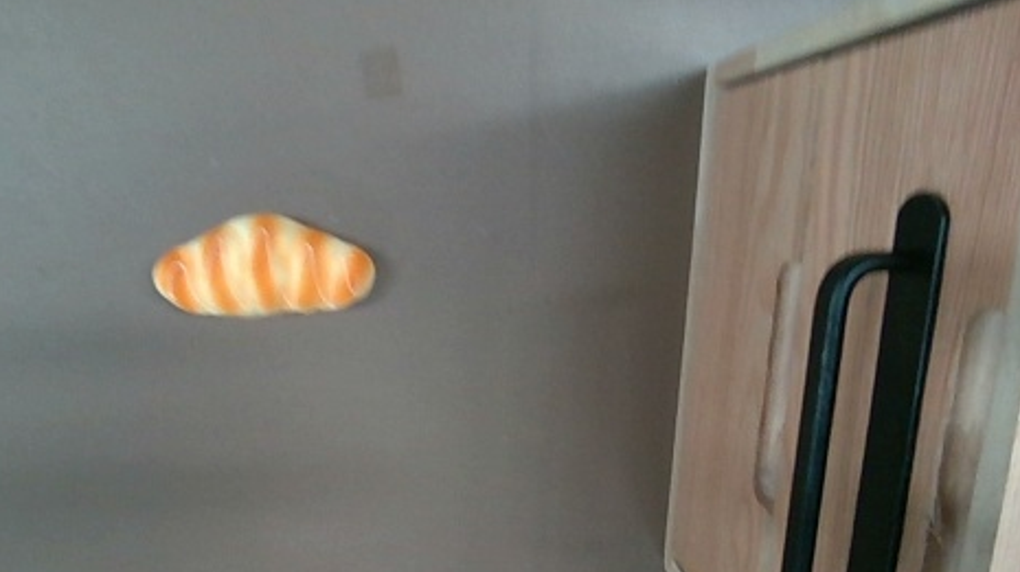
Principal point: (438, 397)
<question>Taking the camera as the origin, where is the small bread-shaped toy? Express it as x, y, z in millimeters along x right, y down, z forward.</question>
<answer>-106, -82, 518</answer>
